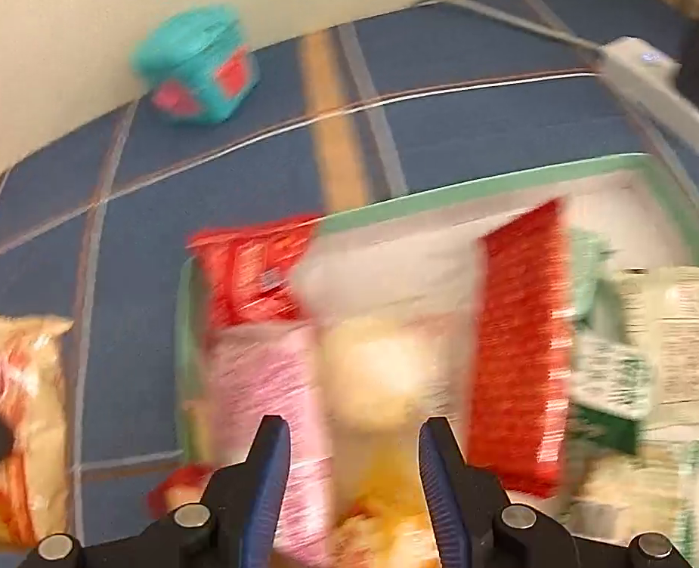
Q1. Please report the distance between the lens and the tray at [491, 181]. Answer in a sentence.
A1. The z-distance from the camera to the tray at [491, 181] is 25.2 cm.

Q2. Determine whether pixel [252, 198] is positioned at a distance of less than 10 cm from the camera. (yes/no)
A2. no

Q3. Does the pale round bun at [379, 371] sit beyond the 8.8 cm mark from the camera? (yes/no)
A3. yes

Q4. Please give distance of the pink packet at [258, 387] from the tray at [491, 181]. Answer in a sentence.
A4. Going straight from the pink packet at [258, 387] to the tray at [491, 181] covers 17.2 cm.

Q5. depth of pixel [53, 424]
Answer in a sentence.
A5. The depth at pixel [53, 424] is 14.0 cm.

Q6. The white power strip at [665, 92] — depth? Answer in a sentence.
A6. The range from the camera to the white power strip at [665, 92] is 27.0 cm.

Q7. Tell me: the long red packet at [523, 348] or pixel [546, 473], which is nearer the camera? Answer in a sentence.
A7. Looking at the long red packet at [523, 348] and pixel [546, 473], the camera sits closer to pixel [546, 473].

